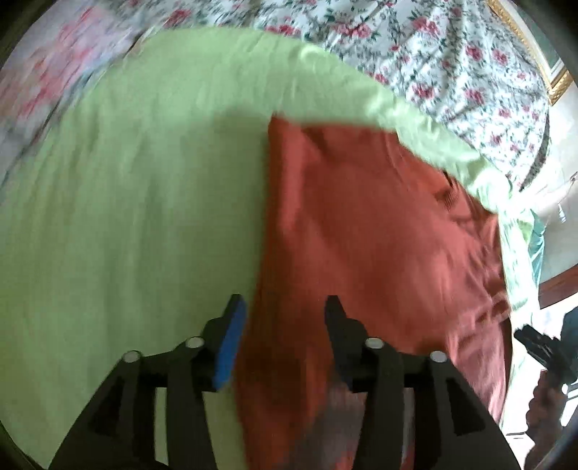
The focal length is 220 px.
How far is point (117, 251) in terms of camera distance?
5.01 inches

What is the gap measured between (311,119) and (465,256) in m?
0.286

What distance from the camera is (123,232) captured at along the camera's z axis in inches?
5.23

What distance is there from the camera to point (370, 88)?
25.5 centimetres

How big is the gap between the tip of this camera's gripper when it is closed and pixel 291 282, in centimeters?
1.1

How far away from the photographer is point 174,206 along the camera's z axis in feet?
0.506

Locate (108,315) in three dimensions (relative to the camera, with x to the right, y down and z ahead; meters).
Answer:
(-0.123, 0.052, 0.111)

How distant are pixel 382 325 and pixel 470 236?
0.879ft

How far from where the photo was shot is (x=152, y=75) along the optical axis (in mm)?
164

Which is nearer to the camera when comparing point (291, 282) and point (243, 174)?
point (291, 282)

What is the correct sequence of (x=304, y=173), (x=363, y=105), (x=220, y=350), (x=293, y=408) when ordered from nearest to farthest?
(x=220, y=350) < (x=293, y=408) < (x=304, y=173) < (x=363, y=105)

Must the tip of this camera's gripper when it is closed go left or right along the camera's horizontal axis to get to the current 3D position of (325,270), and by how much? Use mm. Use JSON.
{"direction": "right", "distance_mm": 26}

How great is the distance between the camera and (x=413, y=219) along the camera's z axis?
0.219m

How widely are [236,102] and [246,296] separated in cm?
18.7

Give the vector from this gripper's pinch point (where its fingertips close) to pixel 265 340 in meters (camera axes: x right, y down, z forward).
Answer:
(-0.013, 0.030, 0.001)

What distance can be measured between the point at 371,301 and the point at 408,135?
0.893 feet

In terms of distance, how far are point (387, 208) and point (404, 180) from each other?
7.4cm

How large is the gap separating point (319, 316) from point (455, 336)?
19.1 centimetres

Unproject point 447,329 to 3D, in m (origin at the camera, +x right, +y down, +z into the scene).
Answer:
(0.173, 0.096, 0.176)

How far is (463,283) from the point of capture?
0.739 ft

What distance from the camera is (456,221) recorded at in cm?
26.9

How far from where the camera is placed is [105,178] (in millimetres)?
136

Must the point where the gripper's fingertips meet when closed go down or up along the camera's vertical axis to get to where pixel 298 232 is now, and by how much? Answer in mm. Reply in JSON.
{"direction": "up", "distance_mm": 40}

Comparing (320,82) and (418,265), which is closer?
(418,265)

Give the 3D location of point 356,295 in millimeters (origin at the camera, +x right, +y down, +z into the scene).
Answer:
(48, 38, 142)

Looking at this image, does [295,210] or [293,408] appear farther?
[295,210]

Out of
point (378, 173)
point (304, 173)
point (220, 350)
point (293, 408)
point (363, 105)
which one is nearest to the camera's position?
point (220, 350)
